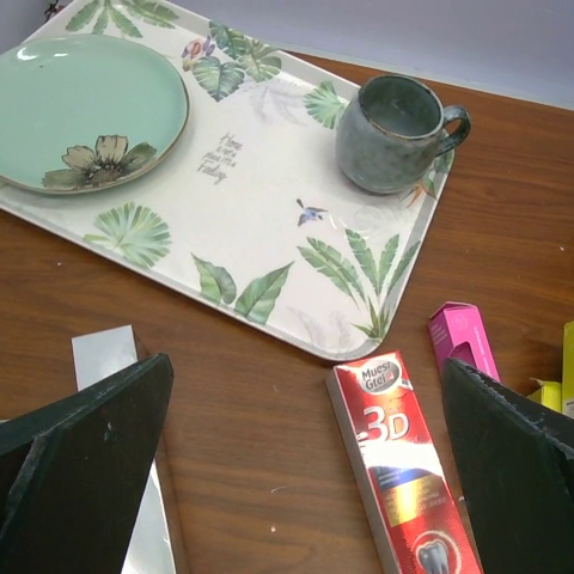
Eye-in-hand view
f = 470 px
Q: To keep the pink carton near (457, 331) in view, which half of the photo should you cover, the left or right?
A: left
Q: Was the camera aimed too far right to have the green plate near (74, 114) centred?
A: yes
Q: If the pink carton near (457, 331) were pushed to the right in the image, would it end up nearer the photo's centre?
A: no
